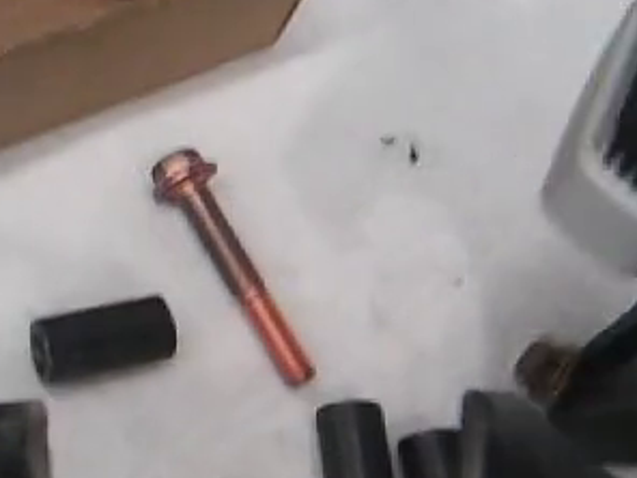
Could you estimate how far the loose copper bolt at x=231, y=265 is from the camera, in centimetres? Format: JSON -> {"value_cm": 28.5}
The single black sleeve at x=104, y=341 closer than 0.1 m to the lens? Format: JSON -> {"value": false}
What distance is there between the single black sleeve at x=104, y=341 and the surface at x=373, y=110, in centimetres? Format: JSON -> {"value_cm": 12.6}
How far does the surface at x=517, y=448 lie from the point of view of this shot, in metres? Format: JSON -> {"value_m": 0.104}
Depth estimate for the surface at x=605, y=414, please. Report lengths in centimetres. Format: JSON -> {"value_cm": 27.0}
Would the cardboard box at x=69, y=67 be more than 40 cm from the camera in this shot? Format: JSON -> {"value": false}
